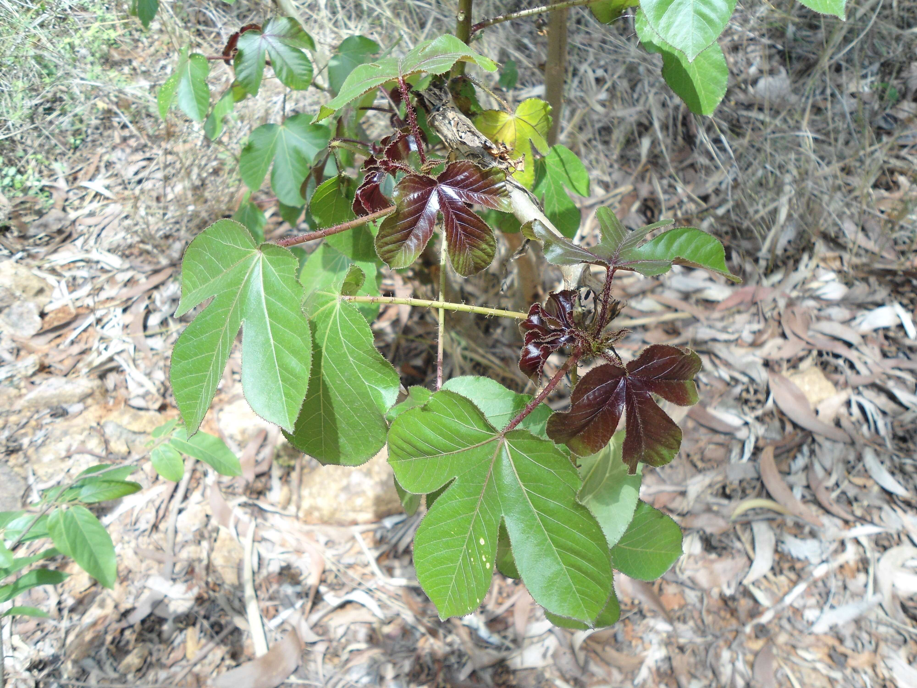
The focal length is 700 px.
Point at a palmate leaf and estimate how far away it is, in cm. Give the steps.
Location: (492, 498)
Edge pixels: (402, 414), (598, 614)
Apparent span = √((598 - 402)² + (614 - 414)²) = 280 px
Actual span ≈ 15.4 cm
Distance from the camera = focal length × actual span / apparent span = 700 × 15.4 / 280 = 38.5 cm
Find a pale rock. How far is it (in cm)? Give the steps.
Location: (349, 493)
Edge pixels: (302, 497), (394, 488)
Apparent span = √((394 - 302)² + (497 - 488)²) = 92 px
Actual span ≈ 12.1 cm
Distance from the camera = focal length × actual span / apparent span = 700 × 12.1 / 92 = 92.1 cm
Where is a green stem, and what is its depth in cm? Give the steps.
Location: (437, 306)
Edge pixels: (341, 296), (526, 315)
Apparent span = √((526 - 341)² + (315 - 296)²) = 186 px
Actual span ≈ 10.9 cm
Distance from the camera = focal length × actual span / apparent span = 700 × 10.9 / 186 = 41.0 cm
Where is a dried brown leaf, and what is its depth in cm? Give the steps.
Location: (783, 488)
Edge pixels: (761, 451), (817, 527)
Apparent span = √((817 - 761)² + (527 - 451)²) = 94 px
Actual span ≈ 11.6 cm
Distance from the camera = focal length × actual span / apparent span = 700 × 11.6 / 94 = 86.4 cm
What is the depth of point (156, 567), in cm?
86.1
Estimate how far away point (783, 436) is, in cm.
90.7
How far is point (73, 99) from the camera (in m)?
1.170
